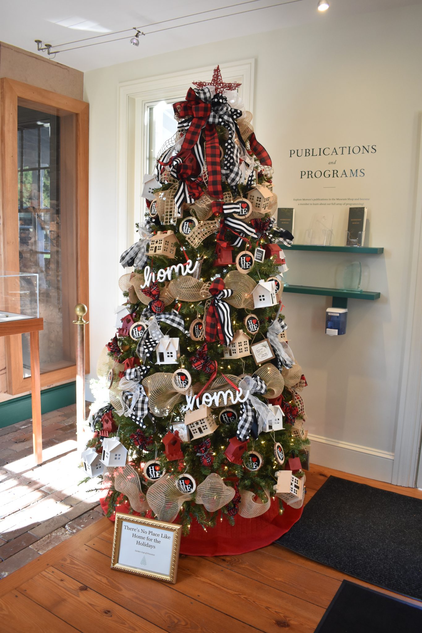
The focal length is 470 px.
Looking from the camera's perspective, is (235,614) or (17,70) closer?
(235,614)

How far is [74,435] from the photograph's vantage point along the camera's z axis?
3189 mm

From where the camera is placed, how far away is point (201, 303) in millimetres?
1920

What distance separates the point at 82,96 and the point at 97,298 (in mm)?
1552

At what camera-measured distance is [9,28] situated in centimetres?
280

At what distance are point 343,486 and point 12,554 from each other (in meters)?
1.67

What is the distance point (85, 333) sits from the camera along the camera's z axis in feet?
12.5

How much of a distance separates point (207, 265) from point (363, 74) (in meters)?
1.45

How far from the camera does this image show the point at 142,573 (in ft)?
6.06

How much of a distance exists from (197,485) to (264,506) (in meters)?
0.29

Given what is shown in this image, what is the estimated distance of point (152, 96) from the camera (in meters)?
3.33

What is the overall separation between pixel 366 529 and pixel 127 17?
9.72 ft

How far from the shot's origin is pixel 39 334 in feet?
11.6

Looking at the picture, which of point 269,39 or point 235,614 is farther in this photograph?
point 269,39

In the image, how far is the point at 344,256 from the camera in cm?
264

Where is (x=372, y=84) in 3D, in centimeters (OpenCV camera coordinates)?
(85, -122, 247)

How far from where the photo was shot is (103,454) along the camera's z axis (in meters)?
2.02

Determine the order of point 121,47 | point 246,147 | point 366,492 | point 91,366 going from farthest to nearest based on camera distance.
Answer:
point 91,366, point 121,47, point 366,492, point 246,147

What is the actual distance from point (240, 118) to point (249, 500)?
62.7 inches

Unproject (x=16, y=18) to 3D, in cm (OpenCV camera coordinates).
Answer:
(-110, -169, 267)

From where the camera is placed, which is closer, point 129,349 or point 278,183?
point 129,349

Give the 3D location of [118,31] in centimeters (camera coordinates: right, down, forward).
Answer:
(-56, -172, 284)

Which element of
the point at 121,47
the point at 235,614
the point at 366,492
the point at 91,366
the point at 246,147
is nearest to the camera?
the point at 235,614
